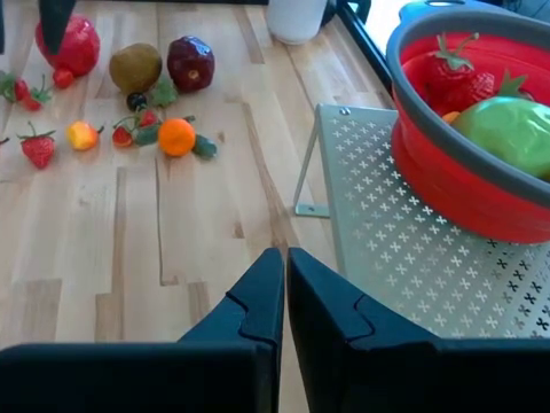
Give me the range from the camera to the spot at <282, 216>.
The spot at <282, 216> sits about 413 millimetres away.

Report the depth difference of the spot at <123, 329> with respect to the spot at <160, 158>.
Close to -124 millimetres.

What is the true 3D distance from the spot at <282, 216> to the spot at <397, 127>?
Roughly 170 millimetres.

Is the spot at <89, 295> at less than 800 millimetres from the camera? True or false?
True

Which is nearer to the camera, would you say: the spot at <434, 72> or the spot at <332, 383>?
Should be the spot at <332, 383>.

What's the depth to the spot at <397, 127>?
282 millimetres, roughly.

